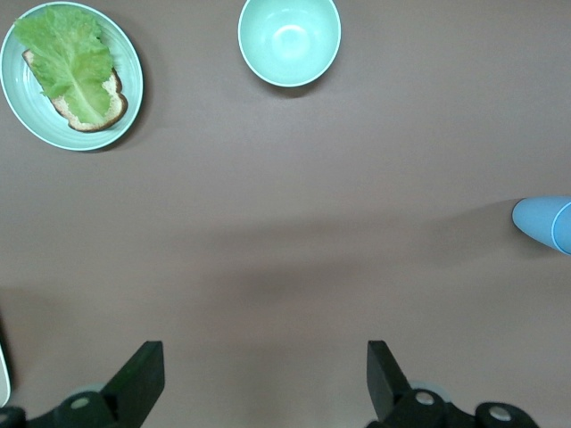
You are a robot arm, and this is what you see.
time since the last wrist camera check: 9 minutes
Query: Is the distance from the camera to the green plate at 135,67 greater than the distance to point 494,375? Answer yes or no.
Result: No.
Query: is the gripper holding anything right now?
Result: no, the gripper is open and isn't holding anything.
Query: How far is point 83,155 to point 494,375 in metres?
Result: 0.787 metres.
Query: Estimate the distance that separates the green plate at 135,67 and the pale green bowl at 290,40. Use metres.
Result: 0.226 metres.
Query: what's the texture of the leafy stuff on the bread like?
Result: ruffled and crinkly
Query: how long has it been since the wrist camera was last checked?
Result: 9 minutes
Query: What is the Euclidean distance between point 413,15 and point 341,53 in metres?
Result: 0.116 metres.
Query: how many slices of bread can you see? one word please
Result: one
